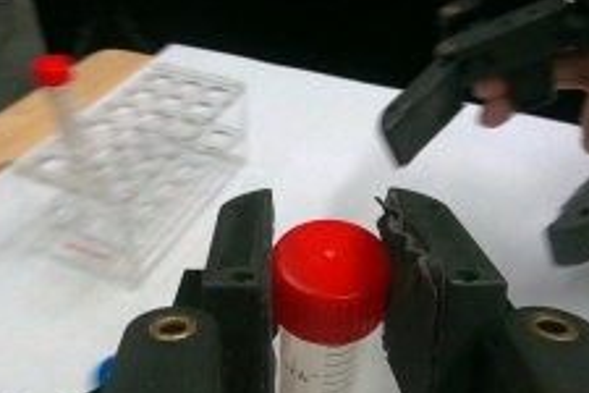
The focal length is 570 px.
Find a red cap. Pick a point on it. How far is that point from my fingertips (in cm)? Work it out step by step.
Where the fingertips would meet: pixel (323, 258), depth ~ 11.4 cm
Red cap: pixel (331, 263), depth ~ 9.4 cm
Ahead = object depth - fingertip depth = 9.4 - 11.4 = -2.0 cm
Right of the fingertips ~ 0.0 cm
Down from the fingertips ~ 0.0 cm
Straight-line distance = sqrt(ahead**2 + right**2 + down**2) = sqrt((-2.0)**2 + 0.0**2 + 0.0**2) = 2.0 cm
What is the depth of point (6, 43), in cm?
211.0
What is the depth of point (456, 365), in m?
0.077
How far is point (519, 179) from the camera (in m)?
0.450
